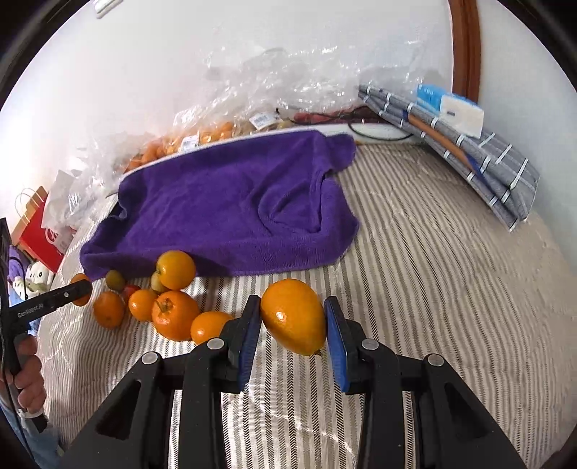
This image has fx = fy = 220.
Input: Compared with the striped cover at pixel [431, 276], which side is the purple towel at pixel [251, 206] on in the image, left or right?
Output: Left.
Input: With the purple towel at pixel [251, 206] as the fixed target, is the smooth oval orange fruit at pixel [291, 308] moved down or up in the image?
Output: Up.
Input: To bring the smooth oval orange fruit at pixel [291, 308] to the striped cover at pixel [431, 276], is the motion to the right or to the left in the image?
Output: Right.
Input: With an aperture of 7 centimeters, is the gripper too narrow for the smooth oval orange fruit at pixel [291, 308]?
Output: Nope.
Input: In camera depth, does carrying the striped cover at pixel [431, 276] to the smooth oval orange fruit at pixel [291, 308] take it farther from the lens or closer to the lens?
Output: Closer.
Input: What is the depth of the purple towel at pixel [251, 206] relative to the smooth oval orange fruit at pixel [291, 308], as seen from the camera: closer or farther?
Output: Farther.
